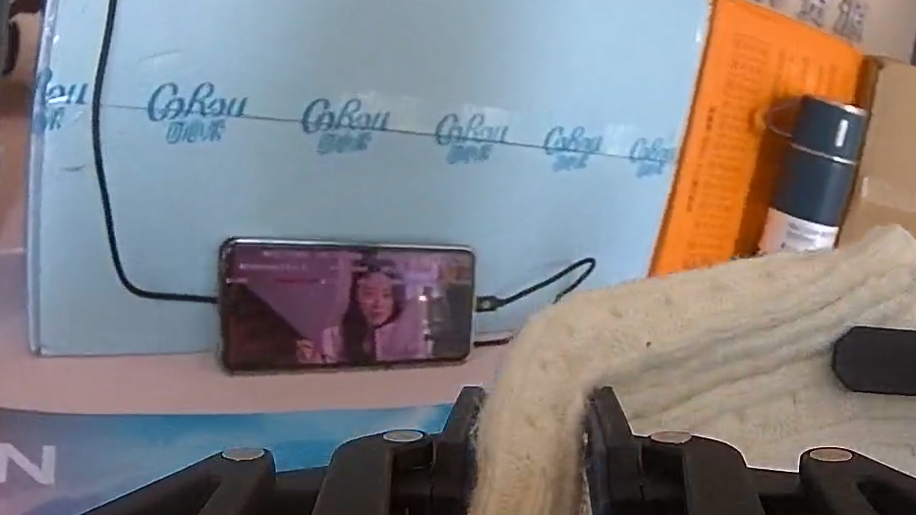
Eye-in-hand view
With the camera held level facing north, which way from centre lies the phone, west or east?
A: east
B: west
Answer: B: west
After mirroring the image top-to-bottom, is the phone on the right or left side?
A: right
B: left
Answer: B: left
